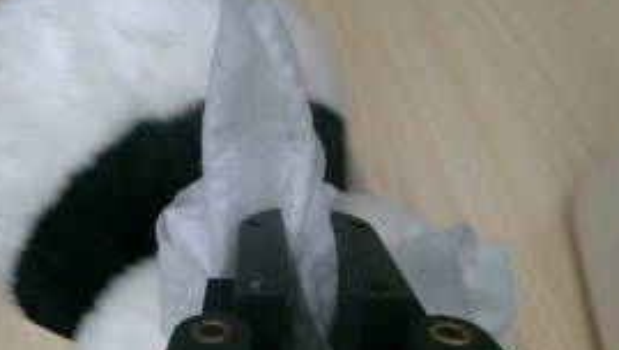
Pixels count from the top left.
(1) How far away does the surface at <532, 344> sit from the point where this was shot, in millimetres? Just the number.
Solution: 228
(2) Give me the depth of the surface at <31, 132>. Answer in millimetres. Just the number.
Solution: 135
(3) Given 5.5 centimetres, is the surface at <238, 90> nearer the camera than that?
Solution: No
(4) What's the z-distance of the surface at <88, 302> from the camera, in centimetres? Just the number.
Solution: 13.5
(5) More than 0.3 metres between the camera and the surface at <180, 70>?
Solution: No
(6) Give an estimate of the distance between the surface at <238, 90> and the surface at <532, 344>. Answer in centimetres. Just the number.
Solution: 19.3
